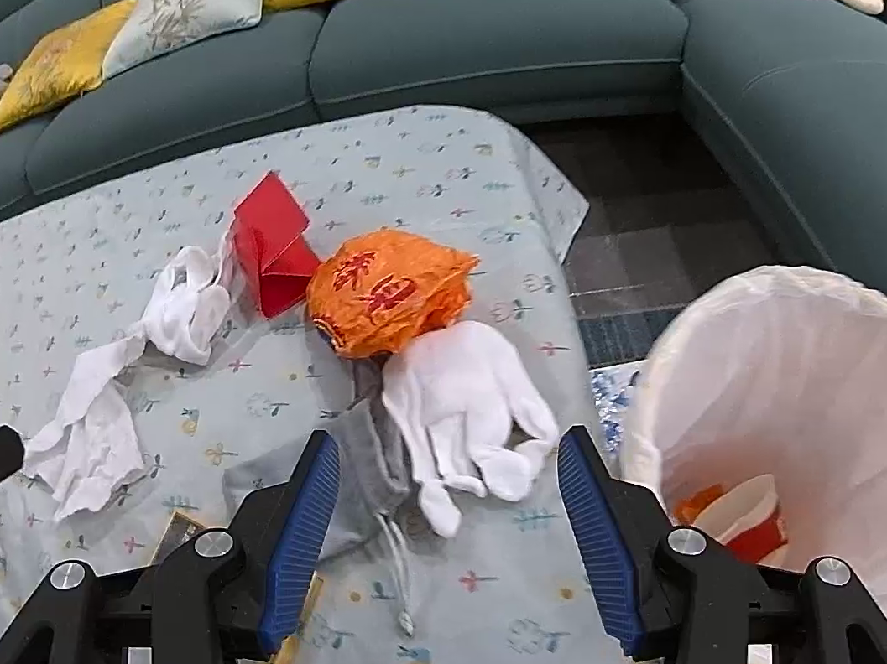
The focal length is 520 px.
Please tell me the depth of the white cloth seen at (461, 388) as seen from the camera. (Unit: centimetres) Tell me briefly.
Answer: Looks like 25.5 centimetres.
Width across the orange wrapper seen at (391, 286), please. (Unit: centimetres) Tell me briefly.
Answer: Something like 9.2 centimetres.
